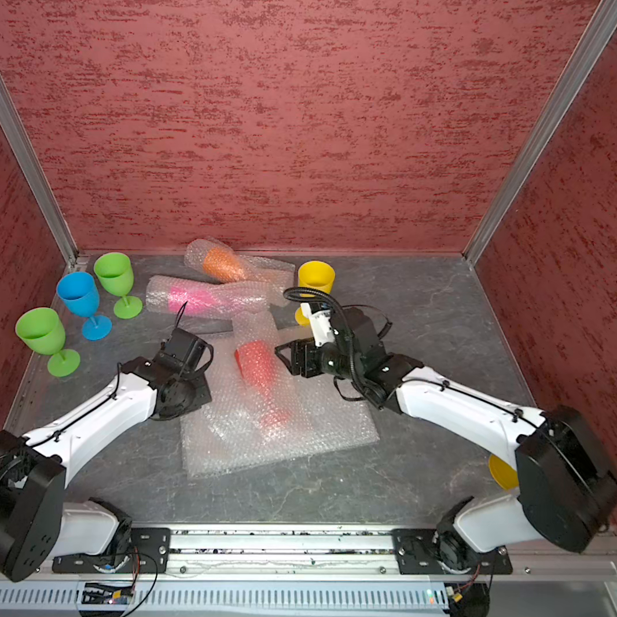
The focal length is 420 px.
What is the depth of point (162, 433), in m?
0.895
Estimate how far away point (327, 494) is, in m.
0.828
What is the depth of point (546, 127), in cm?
93.9
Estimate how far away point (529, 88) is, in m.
0.899
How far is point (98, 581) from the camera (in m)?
0.735
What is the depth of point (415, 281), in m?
1.180
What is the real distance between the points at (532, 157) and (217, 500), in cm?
104.8
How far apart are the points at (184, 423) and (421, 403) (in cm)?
49.0
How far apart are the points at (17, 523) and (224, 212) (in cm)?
87.6
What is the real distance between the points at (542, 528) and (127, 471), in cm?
69.9
